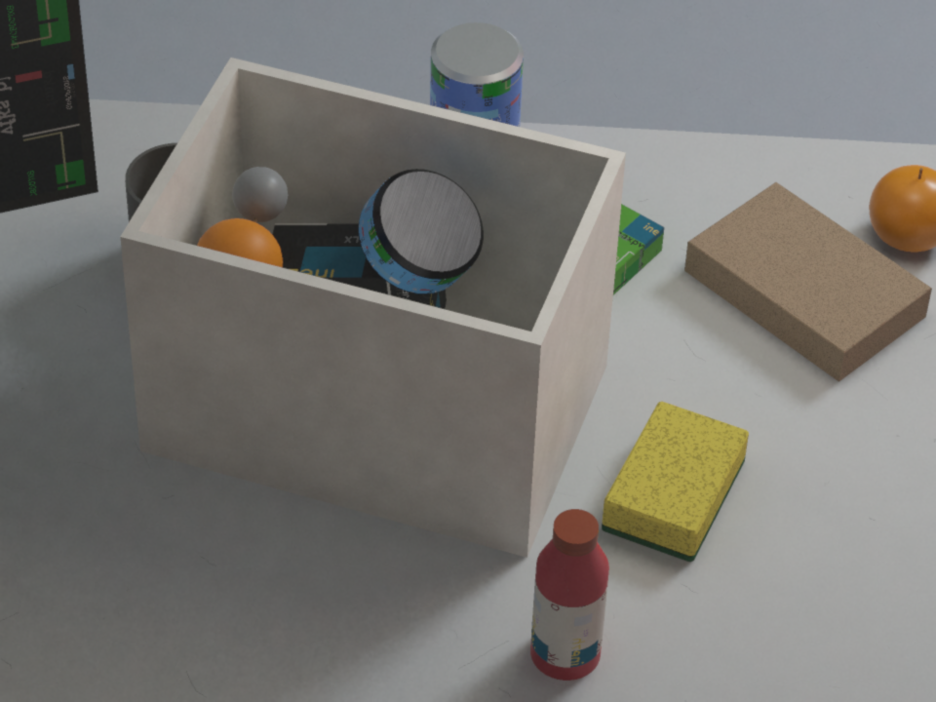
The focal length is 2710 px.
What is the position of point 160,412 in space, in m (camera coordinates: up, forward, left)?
(-0.045, 1.962, 0.223)

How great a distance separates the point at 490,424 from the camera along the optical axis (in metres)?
1.853

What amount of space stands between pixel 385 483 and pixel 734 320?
1.118ft

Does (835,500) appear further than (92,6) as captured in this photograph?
No

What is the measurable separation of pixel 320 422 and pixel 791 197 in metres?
0.472

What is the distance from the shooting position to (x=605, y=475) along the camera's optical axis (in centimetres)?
199.6

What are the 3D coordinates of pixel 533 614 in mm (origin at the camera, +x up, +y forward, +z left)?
(-180, 1846, -45)

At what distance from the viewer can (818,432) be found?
203.1 centimetres

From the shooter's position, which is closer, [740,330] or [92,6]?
[740,330]

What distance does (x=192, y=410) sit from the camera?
6.391 feet

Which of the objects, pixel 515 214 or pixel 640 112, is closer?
pixel 515 214

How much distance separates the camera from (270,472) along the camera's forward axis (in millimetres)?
1968

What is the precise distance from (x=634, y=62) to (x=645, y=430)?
1.491m

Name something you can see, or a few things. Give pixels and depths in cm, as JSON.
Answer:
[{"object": "box", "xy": [807, 281], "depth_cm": 209.4}, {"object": "bottle", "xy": [569, 599], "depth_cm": 180.1}]

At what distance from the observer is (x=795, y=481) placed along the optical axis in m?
1.997

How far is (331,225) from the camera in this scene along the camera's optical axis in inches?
78.05

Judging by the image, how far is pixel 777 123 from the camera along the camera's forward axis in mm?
3338

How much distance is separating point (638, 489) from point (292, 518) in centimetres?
25.1
